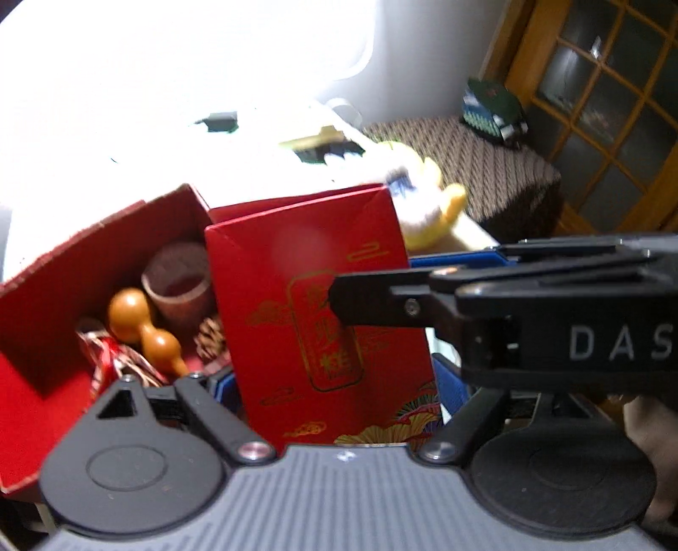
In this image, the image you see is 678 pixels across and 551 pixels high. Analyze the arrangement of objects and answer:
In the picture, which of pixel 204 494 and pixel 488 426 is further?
pixel 488 426

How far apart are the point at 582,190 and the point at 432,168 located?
1.255 m

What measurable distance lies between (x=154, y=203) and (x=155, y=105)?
0.436 m

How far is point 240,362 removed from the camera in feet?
0.373

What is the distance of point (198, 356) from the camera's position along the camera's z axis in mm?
307

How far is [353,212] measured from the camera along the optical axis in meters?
0.124

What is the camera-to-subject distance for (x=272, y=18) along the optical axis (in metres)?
0.510

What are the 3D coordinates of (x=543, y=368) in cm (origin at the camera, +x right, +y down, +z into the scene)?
(3.4, 1.5, 4.6)

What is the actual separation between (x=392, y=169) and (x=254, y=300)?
30.4cm

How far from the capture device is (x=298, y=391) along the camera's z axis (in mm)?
117

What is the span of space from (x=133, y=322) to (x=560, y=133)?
1.670 m

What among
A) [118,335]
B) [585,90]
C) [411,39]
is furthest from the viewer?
[585,90]

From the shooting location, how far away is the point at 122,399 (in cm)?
7.6

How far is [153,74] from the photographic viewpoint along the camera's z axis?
0.441m

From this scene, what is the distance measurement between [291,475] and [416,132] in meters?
1.108

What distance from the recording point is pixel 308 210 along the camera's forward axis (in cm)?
12.1

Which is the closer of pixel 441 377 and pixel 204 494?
pixel 204 494

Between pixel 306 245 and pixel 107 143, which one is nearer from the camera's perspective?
pixel 306 245

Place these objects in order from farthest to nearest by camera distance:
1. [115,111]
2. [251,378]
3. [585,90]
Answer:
[585,90] > [115,111] > [251,378]

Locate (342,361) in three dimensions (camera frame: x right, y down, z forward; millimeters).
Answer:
(-3, 31, 120)

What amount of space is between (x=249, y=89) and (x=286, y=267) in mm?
721

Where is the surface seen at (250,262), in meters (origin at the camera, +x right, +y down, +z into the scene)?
(-0.038, -0.008, 0.117)

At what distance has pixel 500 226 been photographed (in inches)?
35.49
